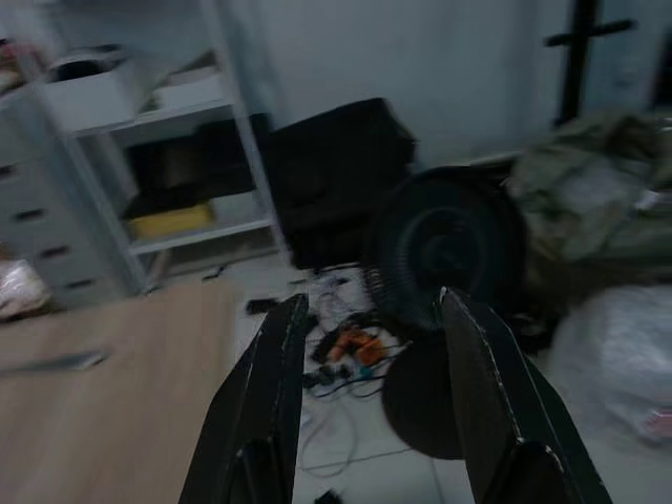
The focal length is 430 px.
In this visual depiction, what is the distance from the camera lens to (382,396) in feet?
3.454

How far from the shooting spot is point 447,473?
897mm

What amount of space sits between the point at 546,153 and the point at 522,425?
1.142 meters

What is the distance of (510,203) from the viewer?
2.763 feet

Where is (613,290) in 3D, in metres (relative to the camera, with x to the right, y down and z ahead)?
(0.575, 0.089, 0.907)

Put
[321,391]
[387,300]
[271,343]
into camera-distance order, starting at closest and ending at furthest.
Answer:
[271,343], [387,300], [321,391]

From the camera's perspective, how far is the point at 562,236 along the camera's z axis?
88.0 centimetres

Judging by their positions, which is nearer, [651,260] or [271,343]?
[271,343]

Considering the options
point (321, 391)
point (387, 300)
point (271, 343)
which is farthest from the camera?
point (321, 391)

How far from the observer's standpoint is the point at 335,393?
1093 mm

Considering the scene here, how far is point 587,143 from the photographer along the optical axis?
106.3cm

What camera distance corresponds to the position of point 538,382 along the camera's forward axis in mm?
74

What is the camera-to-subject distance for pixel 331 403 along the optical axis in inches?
42.54

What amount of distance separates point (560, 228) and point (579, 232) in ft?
0.170

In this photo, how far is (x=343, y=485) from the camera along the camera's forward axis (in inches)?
36.45

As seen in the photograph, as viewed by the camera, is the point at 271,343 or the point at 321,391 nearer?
the point at 271,343

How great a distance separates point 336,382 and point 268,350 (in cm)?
107.4

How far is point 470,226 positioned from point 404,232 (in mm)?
133

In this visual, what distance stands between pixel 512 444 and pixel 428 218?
788 mm

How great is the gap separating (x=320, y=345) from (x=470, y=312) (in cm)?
112.3

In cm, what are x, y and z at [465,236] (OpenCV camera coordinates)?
(24.3, -2.3, 84.4)

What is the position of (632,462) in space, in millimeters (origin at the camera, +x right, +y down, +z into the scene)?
(583, 430, 861)
